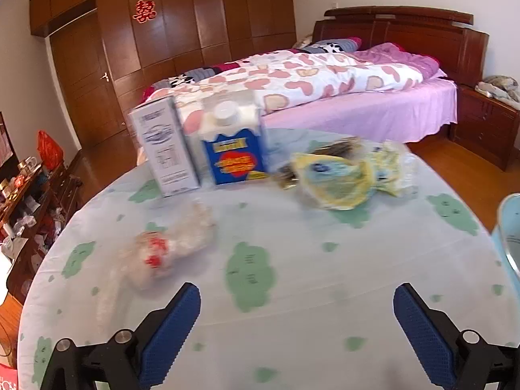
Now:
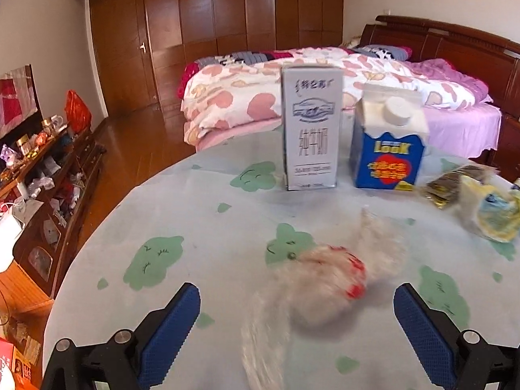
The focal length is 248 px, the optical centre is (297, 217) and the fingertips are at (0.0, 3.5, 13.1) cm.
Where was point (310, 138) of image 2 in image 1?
[164, 154]
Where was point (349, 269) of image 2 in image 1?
[149, 246]
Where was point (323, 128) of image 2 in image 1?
[171, 145]
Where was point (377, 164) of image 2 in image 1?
[223, 162]
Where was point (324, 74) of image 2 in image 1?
[157, 106]
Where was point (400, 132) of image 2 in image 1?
[231, 130]
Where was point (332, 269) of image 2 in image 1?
[141, 247]
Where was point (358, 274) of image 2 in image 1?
[154, 249]
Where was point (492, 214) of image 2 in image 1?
[329, 183]
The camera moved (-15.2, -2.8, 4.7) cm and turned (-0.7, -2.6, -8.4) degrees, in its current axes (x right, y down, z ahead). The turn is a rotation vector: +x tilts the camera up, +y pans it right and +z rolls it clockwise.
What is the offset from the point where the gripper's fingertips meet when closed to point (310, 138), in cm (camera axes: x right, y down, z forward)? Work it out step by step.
Match in image 1: (164, 154)
Lens distortion: too large to triangulate
Estimated depth ≈ 22.8 cm
Right of the camera ≈ 1.3 cm
Down from the camera ≈ -7.6 cm
Offset = (right, down, depth) - fingertips = (1.3, -7.6, 22.8) - (0.0, 3.5, 13.1) = (1.3, -11.1, 9.7) cm
Would closing now pinch that exact spot? no
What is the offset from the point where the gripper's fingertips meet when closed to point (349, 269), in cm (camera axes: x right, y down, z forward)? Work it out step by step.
Match in image 1: (149, 246)
Lens distortion: too large to triangulate
Estimated depth ≈ 14.6 cm
Right of the camera = (x - centre x) * depth / focal length = (349 - 297) * 14.6 / 248 = 3.1 cm
Down from the camera = (y - centre y) * depth / focal length = (269 - 217) * 14.6 / 248 = 3.1 cm
Offset = (right, down, depth) - fingertips = (3.1, 3.1, 14.6) - (0.0, 3.5, 13.1) = (3.1, -0.4, 1.5) cm
Would closing now pinch that exact spot? no
